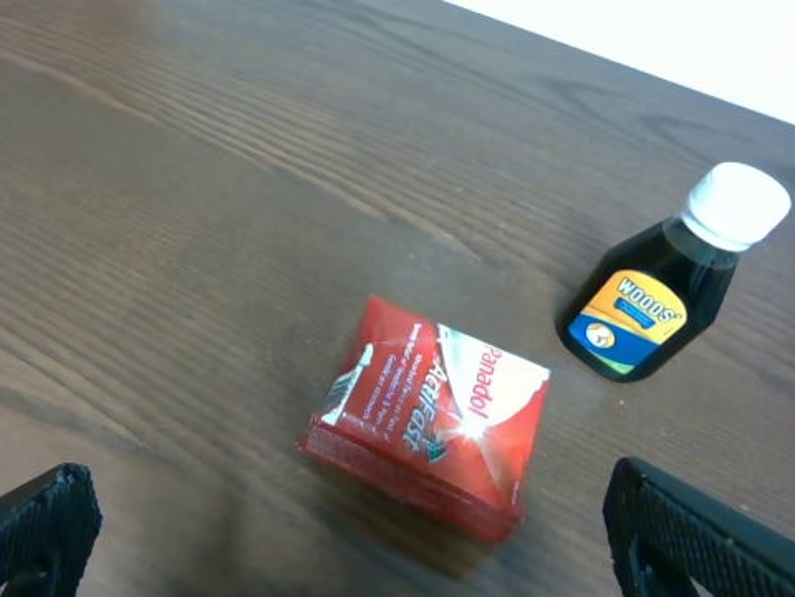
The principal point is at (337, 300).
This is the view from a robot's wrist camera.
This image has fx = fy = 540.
Q1. position of the dark bottle wrt camera, x right, y down, z forward, units cm?
A1. [13.4, 0.2, 23.4]

